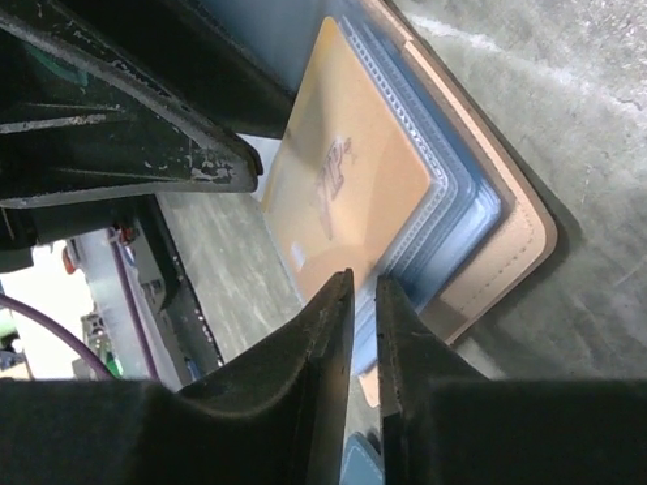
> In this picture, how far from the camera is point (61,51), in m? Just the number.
0.137
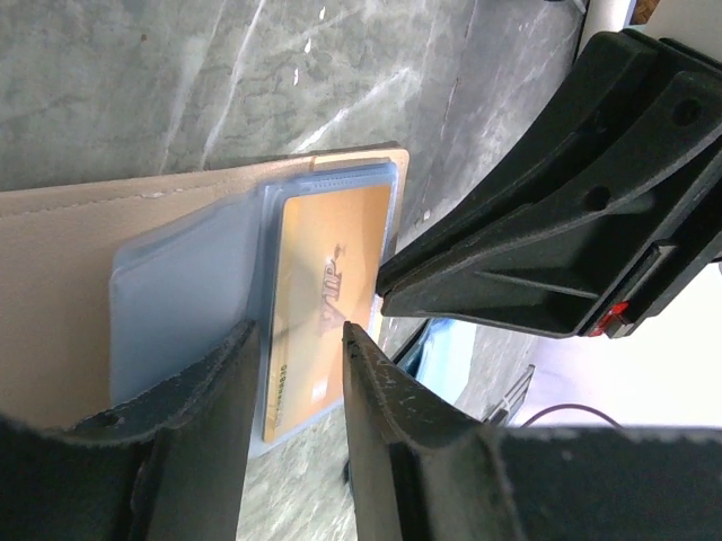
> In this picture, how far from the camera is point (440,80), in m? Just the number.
0.212
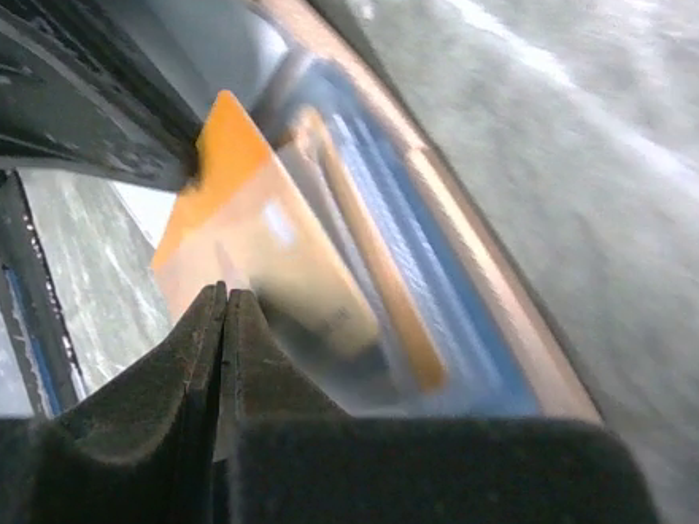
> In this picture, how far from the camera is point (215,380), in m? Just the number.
0.095
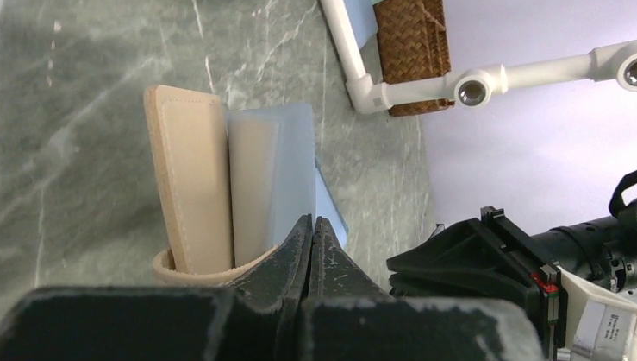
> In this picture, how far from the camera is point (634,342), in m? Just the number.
0.183
